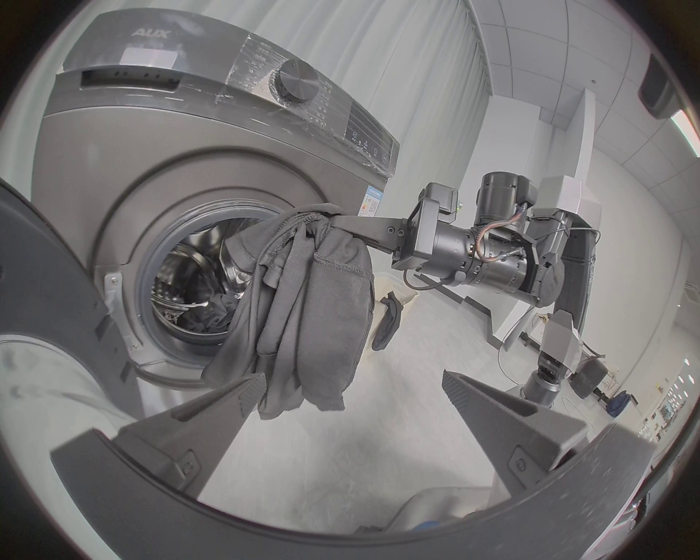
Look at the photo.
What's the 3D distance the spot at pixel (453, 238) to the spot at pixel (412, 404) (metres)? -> That's roughly 0.855 m.
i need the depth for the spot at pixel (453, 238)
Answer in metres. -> It's roughly 0.159 m from the lens.
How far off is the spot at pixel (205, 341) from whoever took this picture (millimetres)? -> Close to 333 mm.
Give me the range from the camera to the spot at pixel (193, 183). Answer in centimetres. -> The depth is 16.5 cm.
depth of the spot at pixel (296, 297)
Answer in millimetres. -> The depth is 168 mm.
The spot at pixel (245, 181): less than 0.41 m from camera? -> Yes
